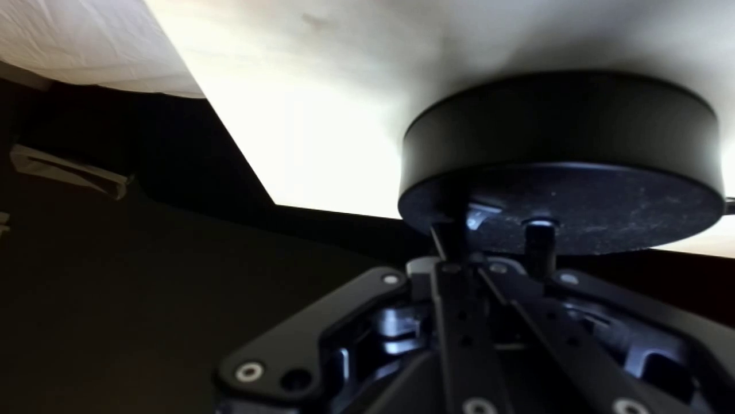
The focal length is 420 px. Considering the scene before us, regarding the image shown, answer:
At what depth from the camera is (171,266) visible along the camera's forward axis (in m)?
2.069

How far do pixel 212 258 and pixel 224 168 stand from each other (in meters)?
0.595

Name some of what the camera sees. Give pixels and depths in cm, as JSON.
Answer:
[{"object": "small shiny rocker-like button", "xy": [479, 216], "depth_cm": 16.6}]

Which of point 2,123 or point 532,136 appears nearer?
point 532,136

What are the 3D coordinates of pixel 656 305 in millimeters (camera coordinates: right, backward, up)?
(75, -110, -25)

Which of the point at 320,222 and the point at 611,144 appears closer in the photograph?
the point at 611,144

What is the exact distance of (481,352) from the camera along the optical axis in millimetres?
82

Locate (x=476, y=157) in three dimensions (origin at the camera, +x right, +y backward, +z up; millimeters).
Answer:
(33, -129, 16)

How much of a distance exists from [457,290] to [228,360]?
5.9 centimetres

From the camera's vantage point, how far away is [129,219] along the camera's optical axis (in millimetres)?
2047

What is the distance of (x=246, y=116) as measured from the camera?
0.178m

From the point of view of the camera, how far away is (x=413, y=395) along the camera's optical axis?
0.081 meters

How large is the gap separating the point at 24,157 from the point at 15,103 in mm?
290

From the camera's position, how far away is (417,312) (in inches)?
4.79

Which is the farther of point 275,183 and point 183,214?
point 183,214

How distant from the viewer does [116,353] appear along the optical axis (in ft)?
6.175

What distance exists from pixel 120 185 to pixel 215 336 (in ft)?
2.725

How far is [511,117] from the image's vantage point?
127 mm
